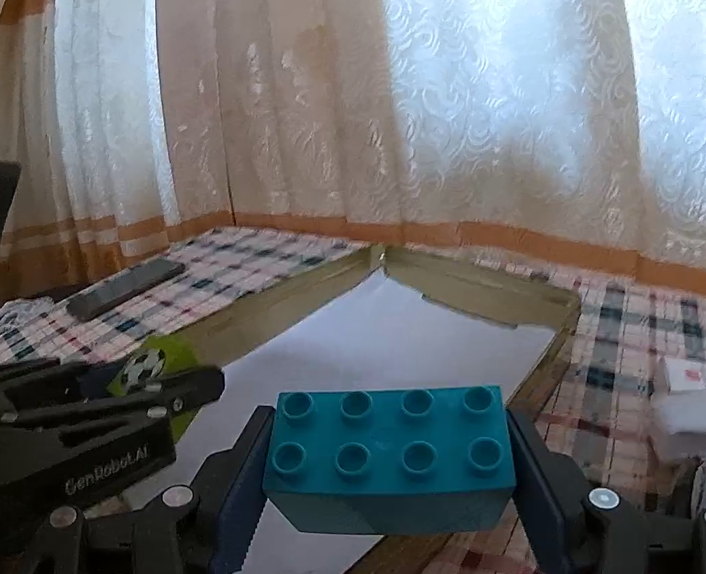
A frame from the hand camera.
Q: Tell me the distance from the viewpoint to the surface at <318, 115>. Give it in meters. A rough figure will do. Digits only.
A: 0.52
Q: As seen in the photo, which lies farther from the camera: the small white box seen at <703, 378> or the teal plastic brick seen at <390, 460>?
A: small white box
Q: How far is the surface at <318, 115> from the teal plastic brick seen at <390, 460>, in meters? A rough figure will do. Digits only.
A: 0.51
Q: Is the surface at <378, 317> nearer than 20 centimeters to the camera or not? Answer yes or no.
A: no
